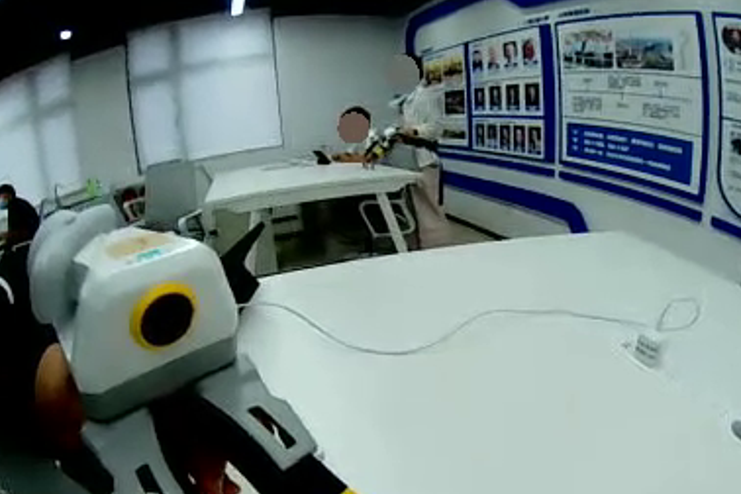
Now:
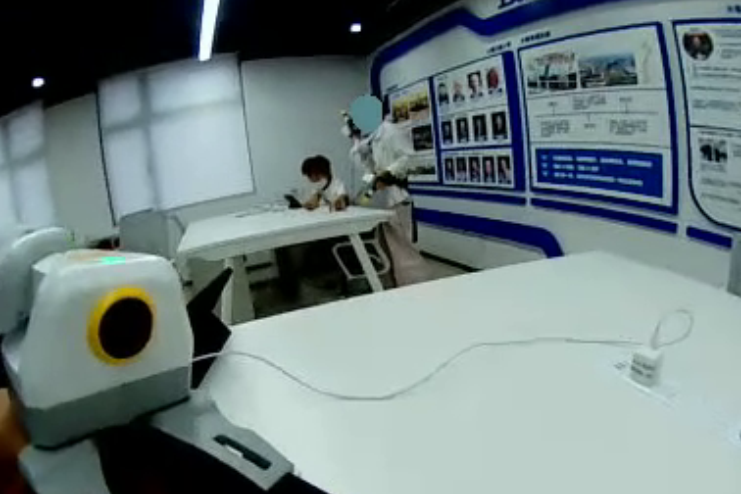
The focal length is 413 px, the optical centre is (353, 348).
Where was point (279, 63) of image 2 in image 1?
[312, 20]
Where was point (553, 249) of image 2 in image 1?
[578, 224]
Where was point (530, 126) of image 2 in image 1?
[563, 100]
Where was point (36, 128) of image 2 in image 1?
[62, 80]
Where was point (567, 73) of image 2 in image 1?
[603, 52]
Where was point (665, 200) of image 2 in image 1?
[692, 188]
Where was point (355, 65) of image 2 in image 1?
[390, 25]
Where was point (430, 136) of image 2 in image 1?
[462, 101]
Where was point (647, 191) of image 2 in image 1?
[675, 176]
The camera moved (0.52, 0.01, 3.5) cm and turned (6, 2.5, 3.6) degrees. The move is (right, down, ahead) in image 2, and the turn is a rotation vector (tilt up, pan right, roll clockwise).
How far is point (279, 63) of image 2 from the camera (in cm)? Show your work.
In image 1: (312, 20)
Lens distortion: too large to triangulate
Estimated depth ≈ 377.7 cm
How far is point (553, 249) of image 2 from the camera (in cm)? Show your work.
In image 1: (578, 224)
Lens distortion: too large to triangulate
Estimated depth ≈ 259.2 cm
